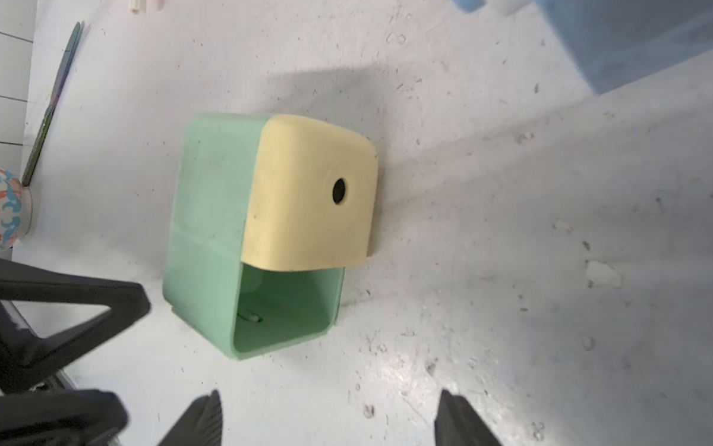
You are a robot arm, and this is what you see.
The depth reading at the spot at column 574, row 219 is 12.2 cm.
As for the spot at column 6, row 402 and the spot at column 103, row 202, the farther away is the spot at column 103, row 202.
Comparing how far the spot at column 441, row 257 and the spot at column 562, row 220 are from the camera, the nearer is the spot at column 562, row 220.
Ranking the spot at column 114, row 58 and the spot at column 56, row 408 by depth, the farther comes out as the spot at column 114, row 58.
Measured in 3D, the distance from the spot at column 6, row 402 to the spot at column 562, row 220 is 17.0 cm.
